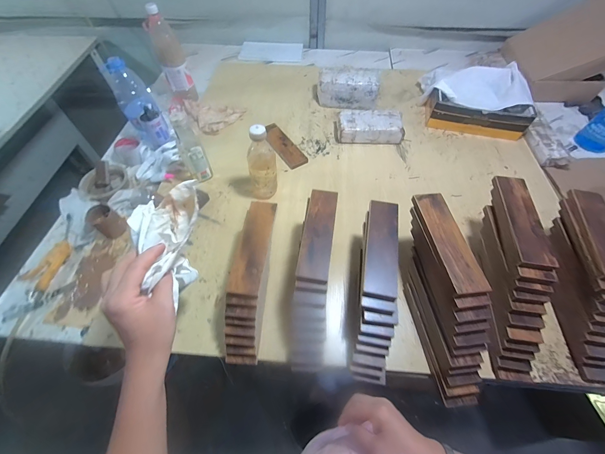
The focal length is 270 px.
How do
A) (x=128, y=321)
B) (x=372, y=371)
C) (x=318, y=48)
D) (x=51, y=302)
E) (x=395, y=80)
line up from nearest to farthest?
1. (x=128, y=321)
2. (x=372, y=371)
3. (x=51, y=302)
4. (x=395, y=80)
5. (x=318, y=48)

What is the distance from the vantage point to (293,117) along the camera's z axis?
0.989 m

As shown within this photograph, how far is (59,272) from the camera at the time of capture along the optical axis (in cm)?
65.3

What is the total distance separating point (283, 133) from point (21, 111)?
106.5 centimetres

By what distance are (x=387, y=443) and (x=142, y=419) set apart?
31.4 cm

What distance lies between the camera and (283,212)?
29.60 inches

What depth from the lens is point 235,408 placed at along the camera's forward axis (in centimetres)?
123.4

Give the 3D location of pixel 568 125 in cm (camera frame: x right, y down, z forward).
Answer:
(102.8, -39.3, 103.6)

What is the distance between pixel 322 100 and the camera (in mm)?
1002

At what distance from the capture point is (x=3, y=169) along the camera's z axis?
1269mm

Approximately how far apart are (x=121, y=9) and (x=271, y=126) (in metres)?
1.079

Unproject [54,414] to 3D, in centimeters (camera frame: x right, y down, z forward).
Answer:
(-120.2, 91.1, 129.8)

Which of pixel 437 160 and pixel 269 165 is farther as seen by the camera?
pixel 437 160

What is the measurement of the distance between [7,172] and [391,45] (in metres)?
2.032

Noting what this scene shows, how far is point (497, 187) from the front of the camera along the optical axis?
0.593 m

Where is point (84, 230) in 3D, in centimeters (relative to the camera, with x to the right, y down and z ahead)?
(-59.9, 0.8, 73.7)

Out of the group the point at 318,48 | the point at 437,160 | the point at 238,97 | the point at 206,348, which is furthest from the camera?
the point at 318,48

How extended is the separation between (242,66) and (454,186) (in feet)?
3.294

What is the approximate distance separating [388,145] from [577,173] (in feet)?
1.949

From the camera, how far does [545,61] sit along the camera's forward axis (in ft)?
3.928

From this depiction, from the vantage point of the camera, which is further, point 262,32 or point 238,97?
point 262,32

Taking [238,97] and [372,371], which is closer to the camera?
[372,371]

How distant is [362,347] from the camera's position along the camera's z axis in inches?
19.69
